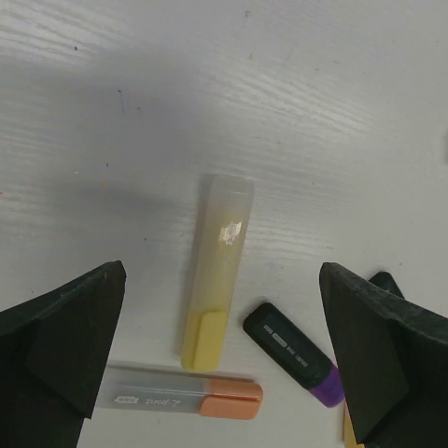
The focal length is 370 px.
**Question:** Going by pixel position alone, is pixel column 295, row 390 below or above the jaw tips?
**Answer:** below

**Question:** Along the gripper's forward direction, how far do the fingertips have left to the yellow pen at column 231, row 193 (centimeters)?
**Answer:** 5.6 cm

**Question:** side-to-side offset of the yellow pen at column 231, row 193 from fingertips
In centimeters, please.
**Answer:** 0.4 cm to the right

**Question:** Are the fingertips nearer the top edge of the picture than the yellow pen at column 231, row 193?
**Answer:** no

